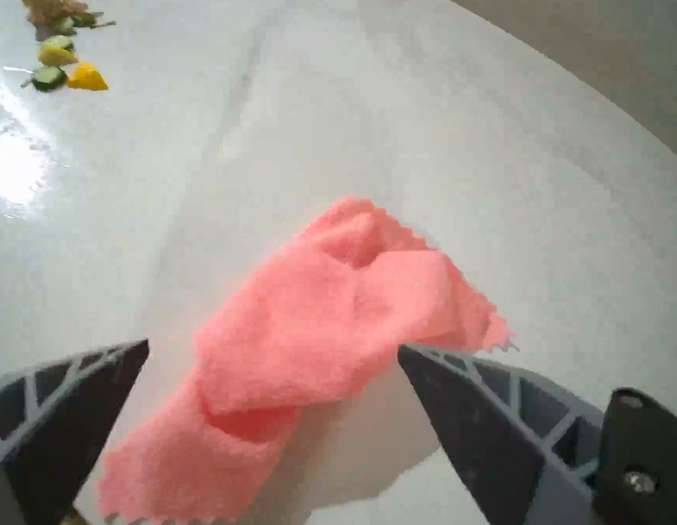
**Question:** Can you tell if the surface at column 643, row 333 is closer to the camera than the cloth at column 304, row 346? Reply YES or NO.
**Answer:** NO

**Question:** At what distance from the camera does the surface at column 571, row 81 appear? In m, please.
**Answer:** Along the camera's viewing axis, the surface at column 571, row 81 is 0.620 m out.

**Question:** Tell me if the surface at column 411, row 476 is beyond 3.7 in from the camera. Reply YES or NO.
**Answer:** YES

